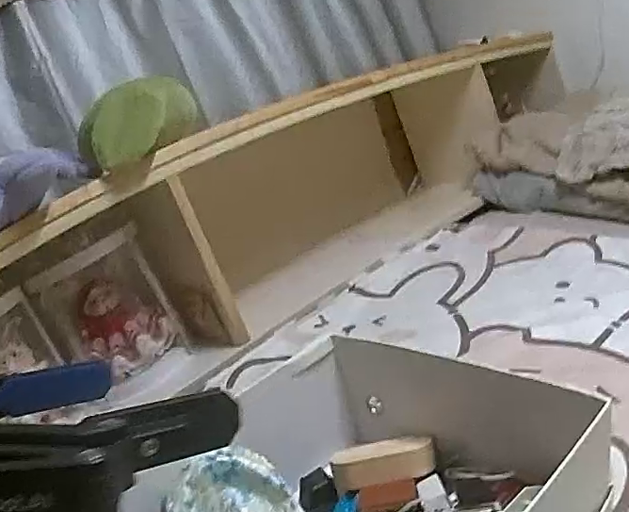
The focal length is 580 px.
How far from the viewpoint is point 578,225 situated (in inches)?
33.90

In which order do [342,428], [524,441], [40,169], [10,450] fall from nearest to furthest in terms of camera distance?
[10,450], [524,441], [342,428], [40,169]

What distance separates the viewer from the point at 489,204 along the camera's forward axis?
1.085 meters

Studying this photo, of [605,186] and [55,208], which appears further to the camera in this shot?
[605,186]

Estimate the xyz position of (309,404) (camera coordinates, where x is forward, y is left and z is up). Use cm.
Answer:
(49.0, 0.4, -12.7)

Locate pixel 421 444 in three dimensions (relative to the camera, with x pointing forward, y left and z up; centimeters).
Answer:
(43.6, -8.6, -14.6)

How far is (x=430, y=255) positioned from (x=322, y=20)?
0.667 m

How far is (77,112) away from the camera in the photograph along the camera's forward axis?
3.053ft

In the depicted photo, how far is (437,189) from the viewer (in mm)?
1259

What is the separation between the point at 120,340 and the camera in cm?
76.7

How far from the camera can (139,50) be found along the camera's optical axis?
3.319ft

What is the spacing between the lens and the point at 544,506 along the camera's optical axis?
25.8 cm

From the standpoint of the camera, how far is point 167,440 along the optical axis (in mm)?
155

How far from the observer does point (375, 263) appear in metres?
0.911

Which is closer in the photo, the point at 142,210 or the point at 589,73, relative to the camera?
the point at 142,210

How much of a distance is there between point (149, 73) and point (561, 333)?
2.715ft

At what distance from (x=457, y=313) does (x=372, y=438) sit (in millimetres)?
273

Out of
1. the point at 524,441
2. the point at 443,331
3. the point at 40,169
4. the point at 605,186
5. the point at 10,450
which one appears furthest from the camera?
the point at 605,186

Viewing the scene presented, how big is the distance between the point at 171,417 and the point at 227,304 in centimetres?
59.7

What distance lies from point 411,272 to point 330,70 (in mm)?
609

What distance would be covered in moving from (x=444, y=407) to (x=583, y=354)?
0.238 metres

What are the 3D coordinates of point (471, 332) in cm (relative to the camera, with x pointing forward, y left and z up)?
(67.9, -18.9, -8.6)

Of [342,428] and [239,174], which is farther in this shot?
[239,174]
